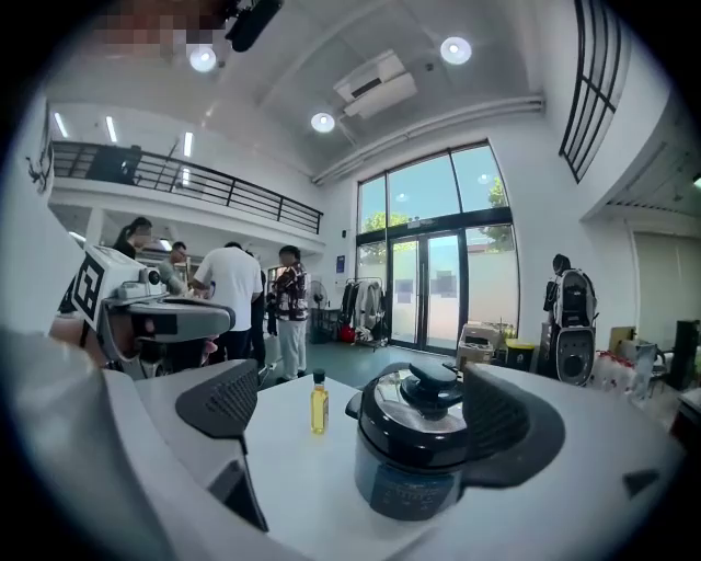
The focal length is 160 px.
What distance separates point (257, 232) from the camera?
13.176ft

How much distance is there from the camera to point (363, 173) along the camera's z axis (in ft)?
15.188

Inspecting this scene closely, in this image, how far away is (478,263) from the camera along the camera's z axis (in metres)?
2.918

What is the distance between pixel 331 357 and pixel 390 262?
2715 millimetres

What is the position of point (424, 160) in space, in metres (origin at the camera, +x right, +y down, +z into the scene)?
(1.884, -3.401, 3.691)

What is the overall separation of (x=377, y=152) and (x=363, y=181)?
1.103 metres

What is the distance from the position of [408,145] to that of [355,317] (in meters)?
4.863

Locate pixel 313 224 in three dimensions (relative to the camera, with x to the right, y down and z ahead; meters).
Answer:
(-1.450, -2.148, 5.514)

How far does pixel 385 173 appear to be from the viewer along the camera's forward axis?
4472mm

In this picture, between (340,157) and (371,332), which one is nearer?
(371,332)

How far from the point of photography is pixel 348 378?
242.5 centimetres

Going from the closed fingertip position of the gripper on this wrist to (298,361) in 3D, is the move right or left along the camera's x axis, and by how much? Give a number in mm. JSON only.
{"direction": "left", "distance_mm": 794}

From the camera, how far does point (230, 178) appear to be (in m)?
3.266

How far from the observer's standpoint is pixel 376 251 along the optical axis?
4566 millimetres

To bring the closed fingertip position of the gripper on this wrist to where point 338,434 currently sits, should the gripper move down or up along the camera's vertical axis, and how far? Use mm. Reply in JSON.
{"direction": "down", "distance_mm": 443}

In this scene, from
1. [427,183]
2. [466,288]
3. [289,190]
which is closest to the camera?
[466,288]

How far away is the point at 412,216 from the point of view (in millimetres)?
3921

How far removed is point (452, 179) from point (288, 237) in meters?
4.720

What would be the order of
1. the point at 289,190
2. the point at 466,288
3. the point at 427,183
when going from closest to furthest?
the point at 466,288 < the point at 427,183 < the point at 289,190

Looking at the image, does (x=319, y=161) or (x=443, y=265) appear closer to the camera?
(x=443, y=265)

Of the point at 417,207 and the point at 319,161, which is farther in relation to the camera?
the point at 319,161

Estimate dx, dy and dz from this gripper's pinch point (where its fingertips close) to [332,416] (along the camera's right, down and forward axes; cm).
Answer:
(-8.0, 44.9, 42.5)

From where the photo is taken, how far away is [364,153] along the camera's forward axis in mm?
4060

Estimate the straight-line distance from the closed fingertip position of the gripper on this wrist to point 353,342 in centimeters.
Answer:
441.5

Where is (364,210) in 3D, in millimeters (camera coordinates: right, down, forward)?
(284, -2349, 4957)

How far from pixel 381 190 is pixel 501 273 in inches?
152.23

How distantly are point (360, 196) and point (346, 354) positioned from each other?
4.704m
